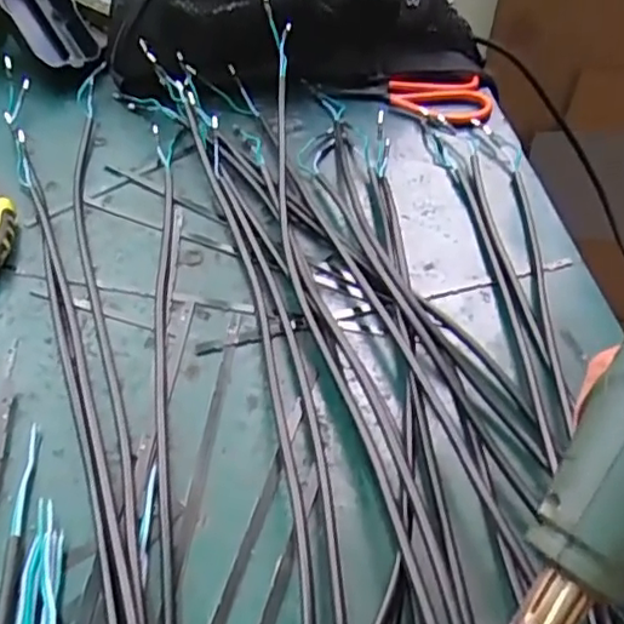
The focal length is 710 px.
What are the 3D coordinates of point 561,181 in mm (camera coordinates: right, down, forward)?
(283, -149, 803)

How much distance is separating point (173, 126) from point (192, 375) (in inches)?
7.66

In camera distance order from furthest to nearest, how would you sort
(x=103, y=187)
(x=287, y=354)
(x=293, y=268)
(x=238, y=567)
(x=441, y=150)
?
(x=441, y=150), (x=103, y=187), (x=293, y=268), (x=287, y=354), (x=238, y=567)

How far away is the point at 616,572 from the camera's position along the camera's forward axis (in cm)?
17.6

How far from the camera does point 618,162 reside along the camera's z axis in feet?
2.676

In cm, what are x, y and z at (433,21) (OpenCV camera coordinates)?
(8.7, -20.9, 49.8)

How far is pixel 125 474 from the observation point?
11.29 inches

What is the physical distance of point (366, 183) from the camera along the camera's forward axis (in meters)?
0.431

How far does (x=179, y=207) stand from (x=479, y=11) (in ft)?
1.486

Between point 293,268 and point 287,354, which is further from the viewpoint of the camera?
point 293,268

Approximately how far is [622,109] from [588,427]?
0.669 m

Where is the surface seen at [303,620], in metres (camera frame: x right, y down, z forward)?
(-0.003, 0.108, 0.257)

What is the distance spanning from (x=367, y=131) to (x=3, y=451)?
0.963 ft

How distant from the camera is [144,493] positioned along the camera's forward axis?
28.2 cm

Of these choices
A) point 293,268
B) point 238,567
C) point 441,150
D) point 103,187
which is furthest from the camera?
point 441,150

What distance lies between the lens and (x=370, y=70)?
0.492 meters

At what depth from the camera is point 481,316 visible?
367 millimetres

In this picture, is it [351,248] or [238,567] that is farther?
[351,248]

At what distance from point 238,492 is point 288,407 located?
0.152 ft

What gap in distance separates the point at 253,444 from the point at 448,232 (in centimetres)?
18.2

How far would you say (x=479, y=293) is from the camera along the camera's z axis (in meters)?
0.379

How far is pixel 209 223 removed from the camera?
396 millimetres

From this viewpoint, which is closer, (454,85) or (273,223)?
(273,223)
